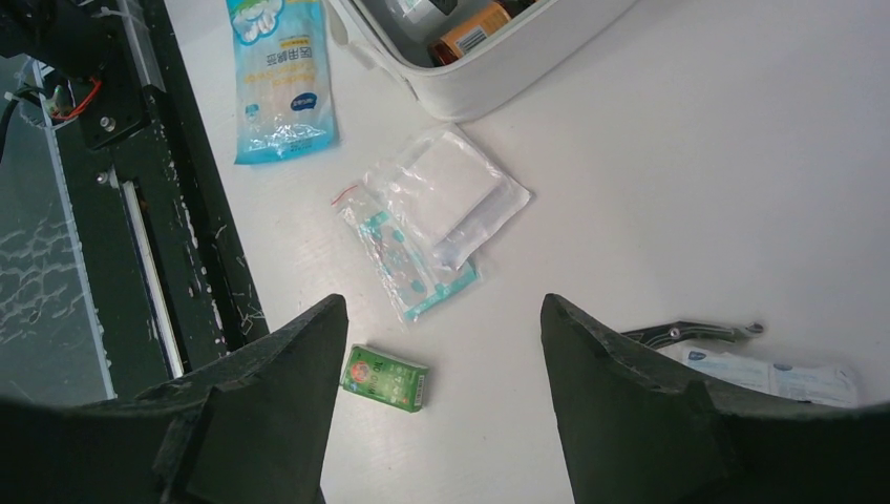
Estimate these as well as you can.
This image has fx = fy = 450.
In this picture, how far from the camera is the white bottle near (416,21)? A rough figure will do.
339 mm
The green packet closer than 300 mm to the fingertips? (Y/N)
Y
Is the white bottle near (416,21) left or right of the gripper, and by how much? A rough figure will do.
21 mm to the left
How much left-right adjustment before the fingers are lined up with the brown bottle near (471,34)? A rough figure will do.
20 mm to the right
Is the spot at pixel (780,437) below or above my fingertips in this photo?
below
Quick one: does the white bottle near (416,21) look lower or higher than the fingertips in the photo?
higher
